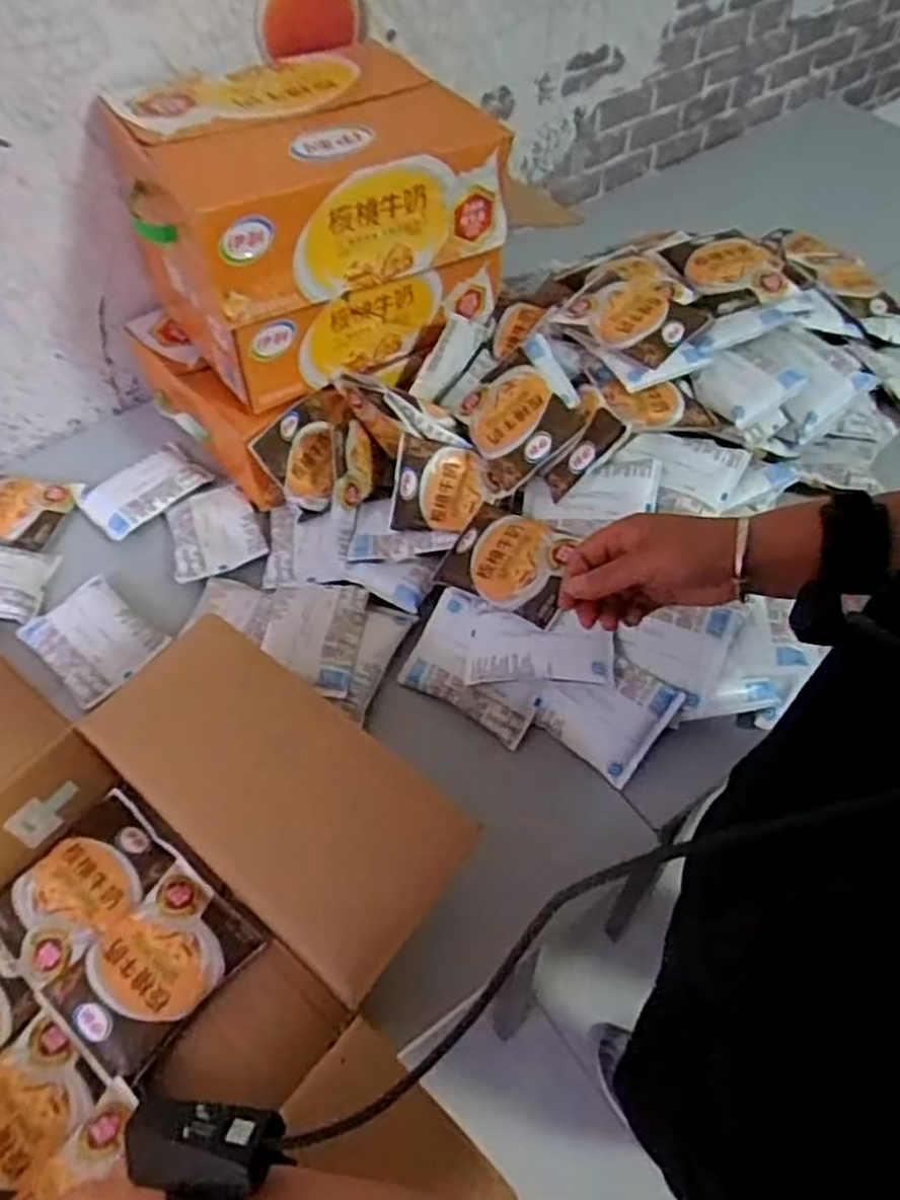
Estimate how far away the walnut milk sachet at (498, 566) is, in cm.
73.6
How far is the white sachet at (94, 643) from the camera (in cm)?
78.9
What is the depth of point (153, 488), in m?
0.907
